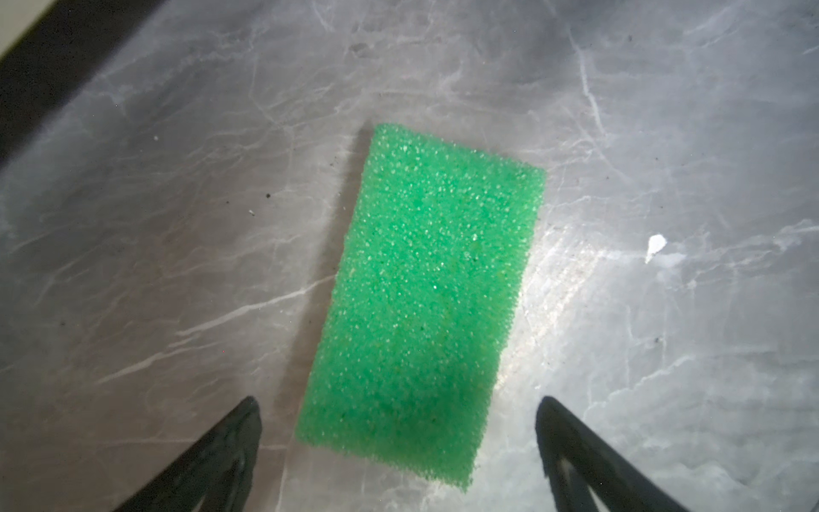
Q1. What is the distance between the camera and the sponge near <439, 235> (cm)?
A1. Approximately 11 centimeters.

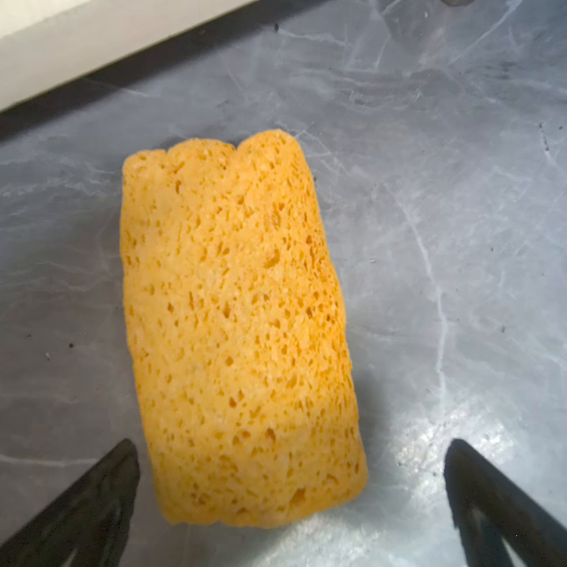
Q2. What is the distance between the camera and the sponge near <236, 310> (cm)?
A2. Approximately 10 centimeters.

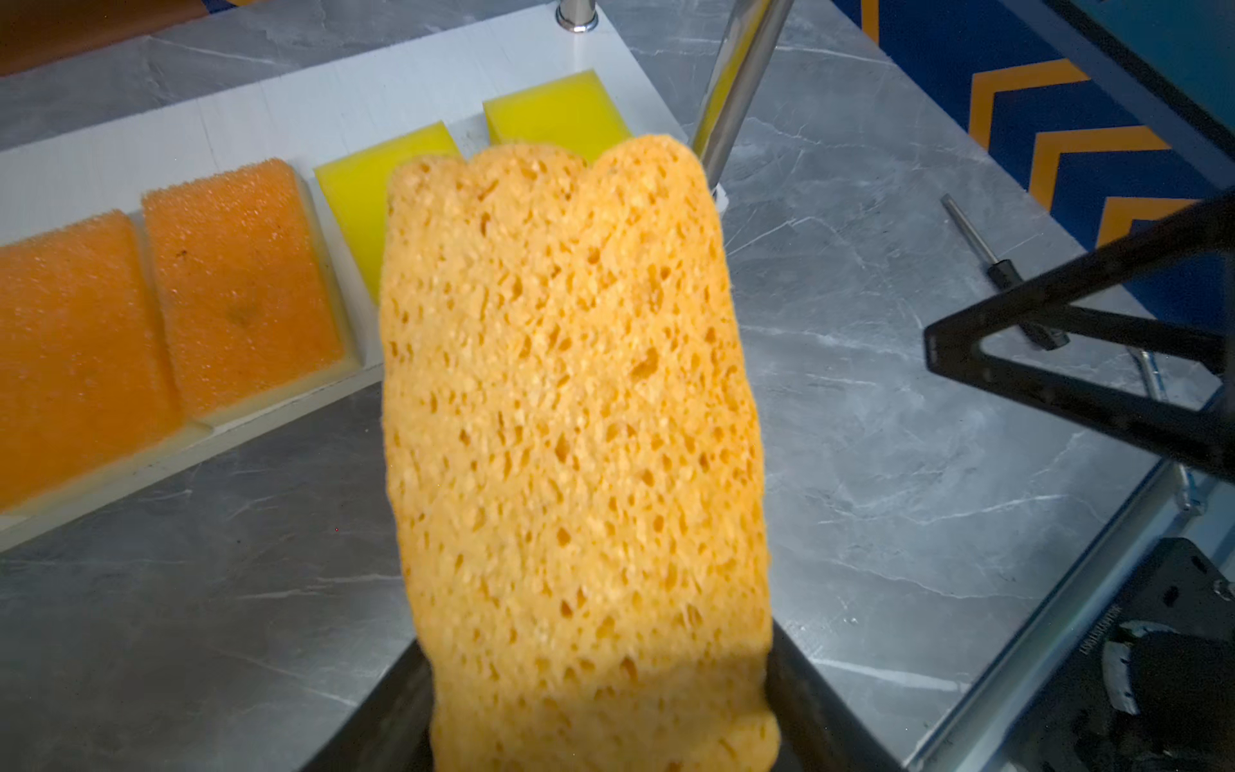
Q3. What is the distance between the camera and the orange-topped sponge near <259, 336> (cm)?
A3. Approximately 20 centimeters.

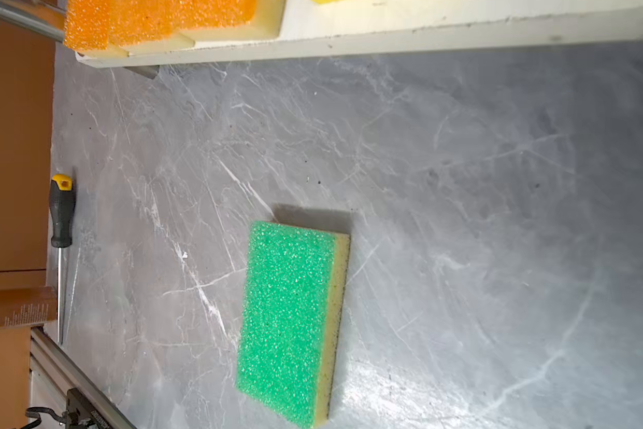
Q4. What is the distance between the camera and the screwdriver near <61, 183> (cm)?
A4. Approximately 48 centimeters.

